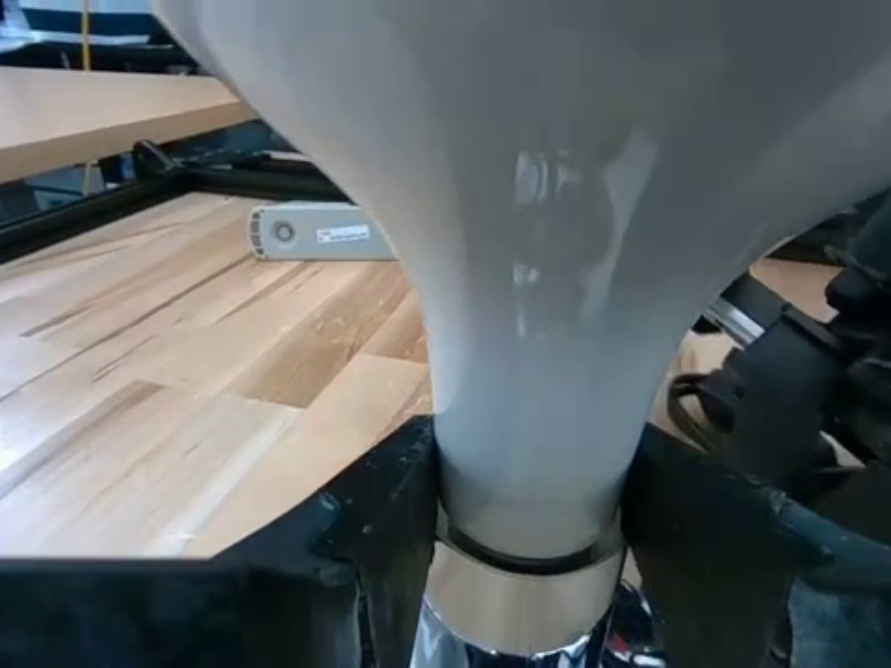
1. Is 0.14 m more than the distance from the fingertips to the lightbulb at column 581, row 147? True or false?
true
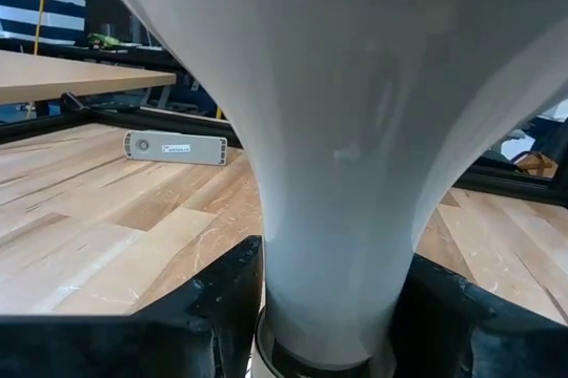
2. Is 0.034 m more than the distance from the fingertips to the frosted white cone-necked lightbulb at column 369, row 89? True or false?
false
